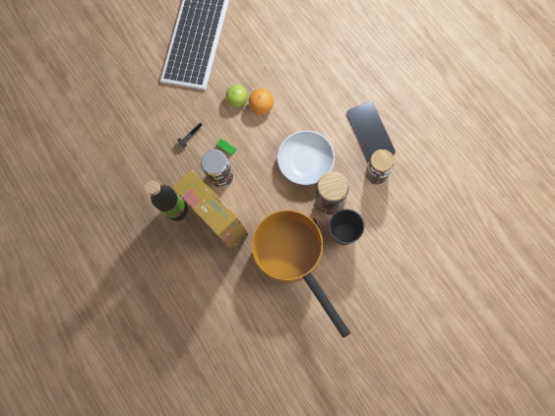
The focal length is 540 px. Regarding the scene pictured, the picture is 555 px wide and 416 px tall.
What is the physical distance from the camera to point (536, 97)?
144.0 cm

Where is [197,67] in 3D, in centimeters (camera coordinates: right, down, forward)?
(-22.2, -38.9, 150.2)

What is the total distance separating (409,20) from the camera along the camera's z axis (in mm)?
1513

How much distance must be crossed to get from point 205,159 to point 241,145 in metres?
0.163

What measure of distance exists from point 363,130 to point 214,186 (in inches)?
16.61

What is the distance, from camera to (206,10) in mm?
1541

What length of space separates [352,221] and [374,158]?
16.6 cm

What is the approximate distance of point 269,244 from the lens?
4.562 feet

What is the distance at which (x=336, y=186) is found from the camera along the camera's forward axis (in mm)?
1269

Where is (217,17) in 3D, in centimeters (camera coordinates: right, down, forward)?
(-16.8, -53.9, 153.7)

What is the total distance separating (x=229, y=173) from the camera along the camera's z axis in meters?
1.382

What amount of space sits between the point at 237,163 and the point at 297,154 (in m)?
0.161

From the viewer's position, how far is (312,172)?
56.17 inches

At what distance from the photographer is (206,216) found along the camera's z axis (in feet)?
3.942

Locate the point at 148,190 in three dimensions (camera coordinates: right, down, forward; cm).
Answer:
(-28.8, -4.0, 120.5)

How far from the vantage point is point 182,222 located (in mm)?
1422
